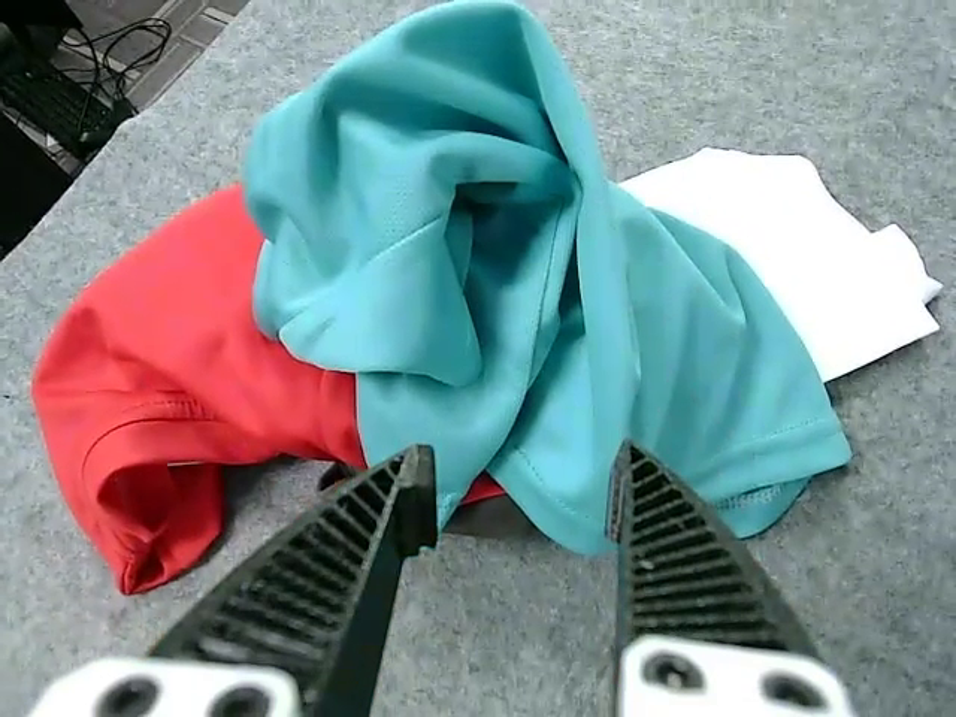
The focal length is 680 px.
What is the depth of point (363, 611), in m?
0.10
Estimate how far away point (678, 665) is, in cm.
7.6
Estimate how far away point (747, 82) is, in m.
0.33
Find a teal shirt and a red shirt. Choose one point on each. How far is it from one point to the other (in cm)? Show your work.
Teal shirt: at (526, 320), depth ≈ 20.1 cm
Red shirt: at (160, 387), depth ≈ 27.6 cm
Offset across the image ≈ 14.3 cm
Depth offset = 27.6 - 20.1 = 7.5 cm
Distance = √(offset across the image² + depth offset²) = √(14.3² + 7.5²) = 16.1 cm
